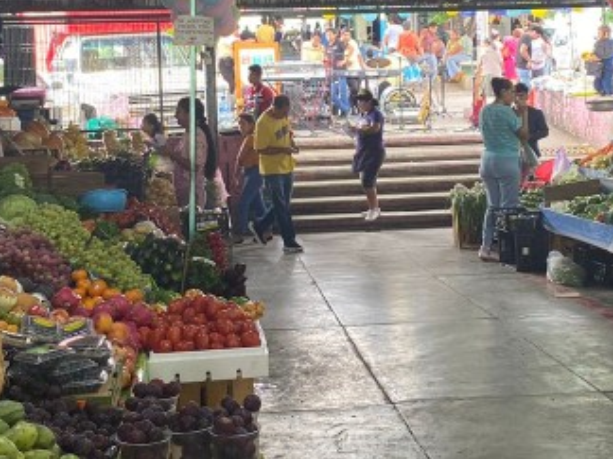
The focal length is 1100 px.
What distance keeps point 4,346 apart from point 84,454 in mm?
1039

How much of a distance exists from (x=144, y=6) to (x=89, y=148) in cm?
277

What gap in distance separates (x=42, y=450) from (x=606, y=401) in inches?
170

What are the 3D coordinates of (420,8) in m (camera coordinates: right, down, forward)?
(1.68, -3.26, 15.97)

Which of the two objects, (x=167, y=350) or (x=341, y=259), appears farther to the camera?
(x=341, y=259)

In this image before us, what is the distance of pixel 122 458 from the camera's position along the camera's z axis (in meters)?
3.46

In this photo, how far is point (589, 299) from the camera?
10.1 m

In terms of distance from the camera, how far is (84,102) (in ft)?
70.7

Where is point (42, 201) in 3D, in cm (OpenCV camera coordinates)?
(-187, -21, 791)

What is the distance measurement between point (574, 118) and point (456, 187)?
11.0 meters

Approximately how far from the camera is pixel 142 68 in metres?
22.4

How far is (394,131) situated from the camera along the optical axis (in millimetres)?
23064

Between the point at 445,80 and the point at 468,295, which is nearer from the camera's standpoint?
the point at 468,295

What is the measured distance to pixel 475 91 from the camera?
25.6 metres

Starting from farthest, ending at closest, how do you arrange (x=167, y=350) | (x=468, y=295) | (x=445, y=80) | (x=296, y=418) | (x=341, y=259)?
(x=445, y=80)
(x=341, y=259)
(x=468, y=295)
(x=296, y=418)
(x=167, y=350)

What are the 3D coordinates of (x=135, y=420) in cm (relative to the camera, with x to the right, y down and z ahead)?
(-55, 61, 361)

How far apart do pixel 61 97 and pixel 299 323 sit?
14.0 m

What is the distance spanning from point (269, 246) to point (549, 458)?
9.16 m

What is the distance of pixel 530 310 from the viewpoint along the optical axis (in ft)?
31.2

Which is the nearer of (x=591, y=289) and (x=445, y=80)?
(x=591, y=289)

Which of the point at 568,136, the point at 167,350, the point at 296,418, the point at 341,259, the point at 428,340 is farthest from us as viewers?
the point at 568,136

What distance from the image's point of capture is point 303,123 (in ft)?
84.1

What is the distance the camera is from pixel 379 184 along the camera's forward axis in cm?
1722
